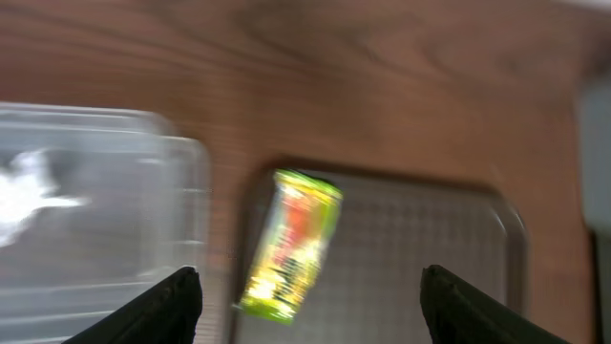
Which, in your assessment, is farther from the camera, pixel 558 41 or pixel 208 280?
pixel 558 41

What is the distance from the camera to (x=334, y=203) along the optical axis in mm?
292

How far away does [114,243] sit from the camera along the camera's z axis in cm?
26.3

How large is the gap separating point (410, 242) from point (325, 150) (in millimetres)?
128

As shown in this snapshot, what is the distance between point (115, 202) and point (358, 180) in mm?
223

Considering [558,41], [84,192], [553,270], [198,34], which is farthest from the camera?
[558,41]

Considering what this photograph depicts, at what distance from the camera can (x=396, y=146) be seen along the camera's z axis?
33.0 centimetres

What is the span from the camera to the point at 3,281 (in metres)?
0.24

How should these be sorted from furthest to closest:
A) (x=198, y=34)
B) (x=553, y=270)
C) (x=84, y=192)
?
(x=553, y=270), (x=198, y=34), (x=84, y=192)

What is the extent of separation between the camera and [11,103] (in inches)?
10.45

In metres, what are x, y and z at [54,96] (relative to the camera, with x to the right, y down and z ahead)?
(-0.226, -0.068, 0.273)

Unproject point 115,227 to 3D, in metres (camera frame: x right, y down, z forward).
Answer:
(-0.166, 0.047, 0.264)

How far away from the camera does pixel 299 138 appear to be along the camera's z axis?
31.1cm

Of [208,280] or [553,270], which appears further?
[553,270]

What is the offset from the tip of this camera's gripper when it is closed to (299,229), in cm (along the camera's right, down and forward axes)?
(-0.7, 1.8, 18.8)

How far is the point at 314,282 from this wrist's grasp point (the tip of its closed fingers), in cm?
20.9

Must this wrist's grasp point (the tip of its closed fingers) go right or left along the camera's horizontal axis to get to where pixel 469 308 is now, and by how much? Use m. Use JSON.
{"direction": "right", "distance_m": 0.037}

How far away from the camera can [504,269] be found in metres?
0.34

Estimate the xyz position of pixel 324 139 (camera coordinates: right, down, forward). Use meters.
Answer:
(0.016, -0.034, 0.316)

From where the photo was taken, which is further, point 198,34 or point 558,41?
point 558,41

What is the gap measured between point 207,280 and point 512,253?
32.2 cm

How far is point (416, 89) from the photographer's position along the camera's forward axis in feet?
1.13

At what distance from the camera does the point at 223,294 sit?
278mm

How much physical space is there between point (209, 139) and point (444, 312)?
259mm

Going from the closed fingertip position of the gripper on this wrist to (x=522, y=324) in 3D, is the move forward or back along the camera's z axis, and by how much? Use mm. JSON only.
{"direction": "back", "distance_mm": 36}

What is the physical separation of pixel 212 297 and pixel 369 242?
156 millimetres

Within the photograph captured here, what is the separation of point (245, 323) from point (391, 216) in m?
0.17
